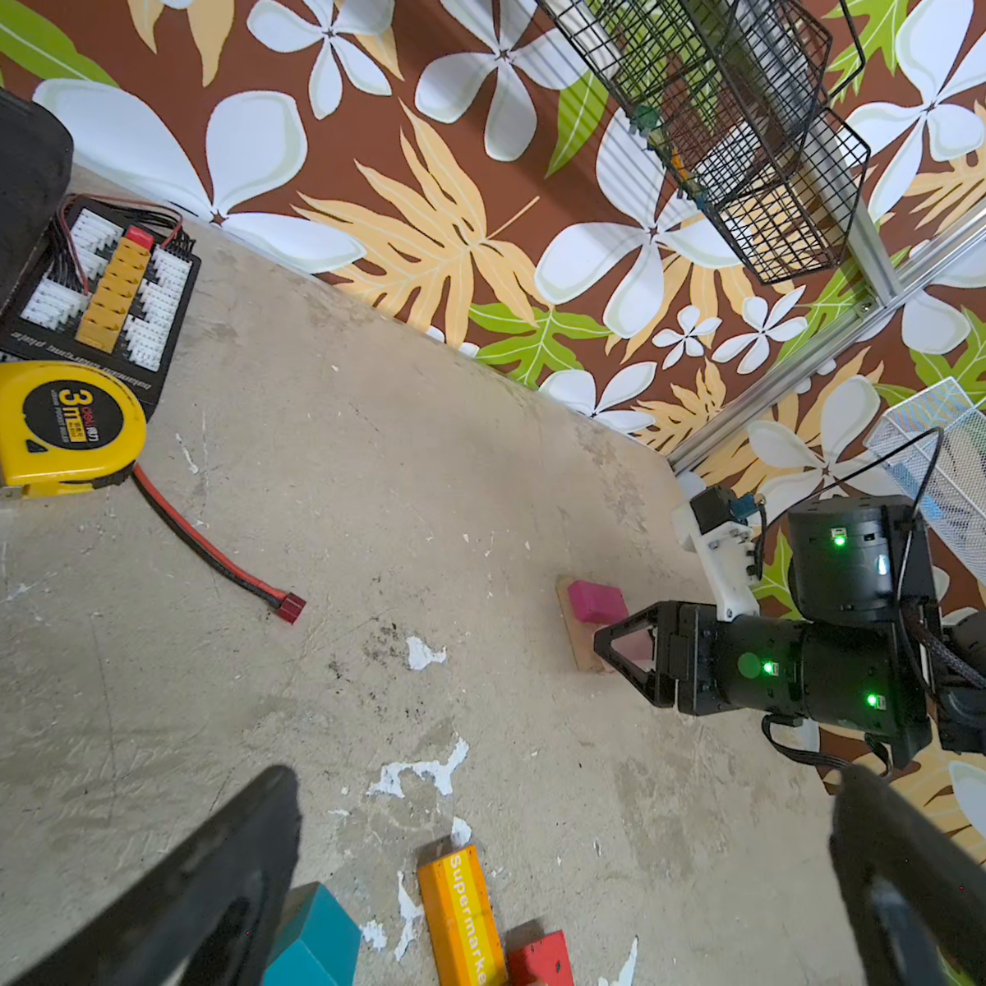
A vertical partition drawn in the image halfway between the orange block @ [468, 953] and the yellow tape measure splits the picture in two. Which part holds the orange block @ [468, 953]: right or left? -> Right
Would lifting the yellow tape measure straight up in the picture leave it on the right side of the image? -> No
In pixel coordinates where y counts downward from the top row, which of the orange block @ [468, 953] or the yellow tape measure has the smaller y value? -> The yellow tape measure
